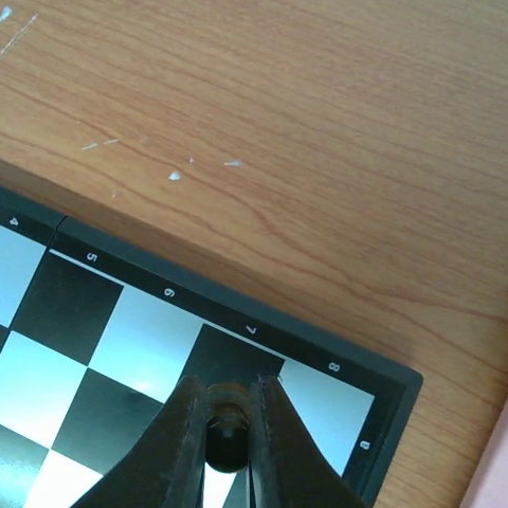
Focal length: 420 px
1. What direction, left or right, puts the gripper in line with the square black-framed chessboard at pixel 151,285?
It's left for the square black-framed chessboard at pixel 151,285.
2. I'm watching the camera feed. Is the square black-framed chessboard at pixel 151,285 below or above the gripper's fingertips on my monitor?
The square black-framed chessboard at pixel 151,285 appears above the gripper's fingertips in the image.
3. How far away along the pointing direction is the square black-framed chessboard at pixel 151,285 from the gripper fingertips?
About 2.3 in along the axis.
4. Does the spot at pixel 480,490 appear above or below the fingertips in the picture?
The spot at pixel 480,490 appears below the fingertips in the picture.
